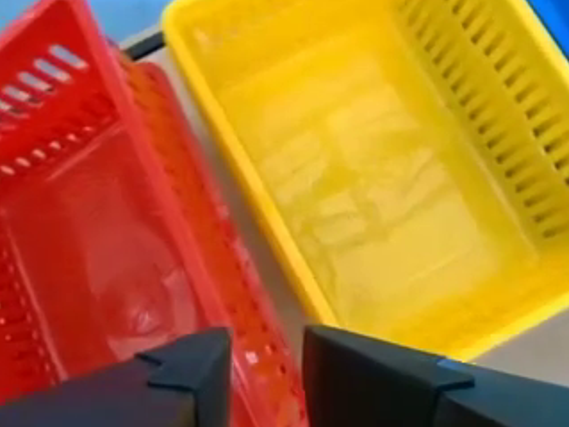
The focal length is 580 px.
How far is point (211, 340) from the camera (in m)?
0.100
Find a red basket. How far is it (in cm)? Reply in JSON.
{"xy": [56, 254], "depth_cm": 26.7}
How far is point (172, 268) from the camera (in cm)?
26.3
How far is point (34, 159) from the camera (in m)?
0.261
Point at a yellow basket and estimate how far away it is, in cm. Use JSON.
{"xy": [461, 208], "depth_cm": 26.1}
